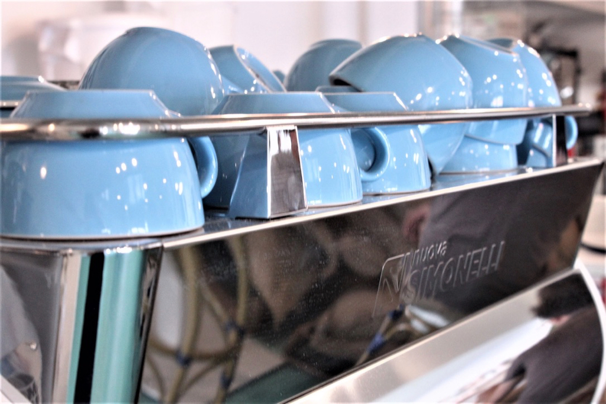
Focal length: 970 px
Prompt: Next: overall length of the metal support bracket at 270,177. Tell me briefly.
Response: Around 5 centimetres long.

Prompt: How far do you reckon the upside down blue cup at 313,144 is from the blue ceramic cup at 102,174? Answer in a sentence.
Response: I get 14 centimetres.

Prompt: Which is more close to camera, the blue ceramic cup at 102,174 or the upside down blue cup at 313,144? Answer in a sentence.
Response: The nearer one is the blue ceramic cup.

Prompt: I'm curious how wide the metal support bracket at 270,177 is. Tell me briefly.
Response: Close to 4 centimetres.

